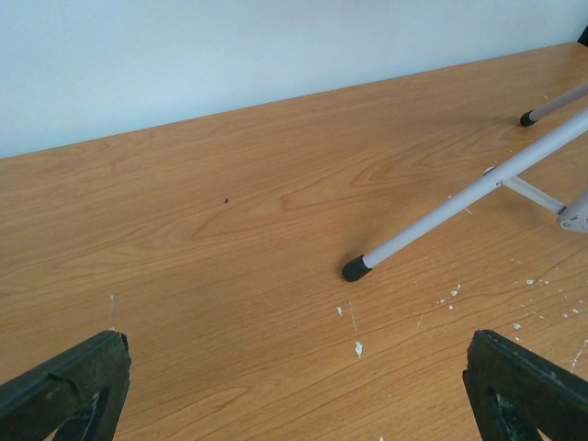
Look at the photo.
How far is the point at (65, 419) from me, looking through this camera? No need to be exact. Looks like 7 centimeters.
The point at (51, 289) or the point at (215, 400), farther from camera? the point at (51, 289)
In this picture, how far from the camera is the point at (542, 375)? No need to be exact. About 7 centimeters.
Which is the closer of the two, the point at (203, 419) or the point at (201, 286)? The point at (203, 419) is nearer the lens.
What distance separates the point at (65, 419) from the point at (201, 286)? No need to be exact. Around 28 centimeters.
